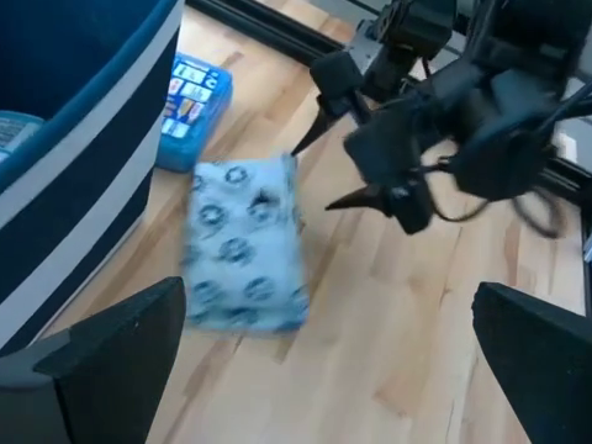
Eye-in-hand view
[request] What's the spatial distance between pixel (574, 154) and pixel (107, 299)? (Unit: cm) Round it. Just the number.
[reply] 73
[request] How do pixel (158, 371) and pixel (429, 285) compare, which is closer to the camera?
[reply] pixel (158, 371)
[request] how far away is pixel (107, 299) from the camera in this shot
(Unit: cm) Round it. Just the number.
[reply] 36
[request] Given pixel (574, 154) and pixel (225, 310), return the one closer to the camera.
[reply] pixel (225, 310)
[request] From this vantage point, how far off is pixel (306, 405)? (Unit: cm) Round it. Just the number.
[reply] 35
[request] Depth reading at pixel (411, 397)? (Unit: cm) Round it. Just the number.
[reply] 38
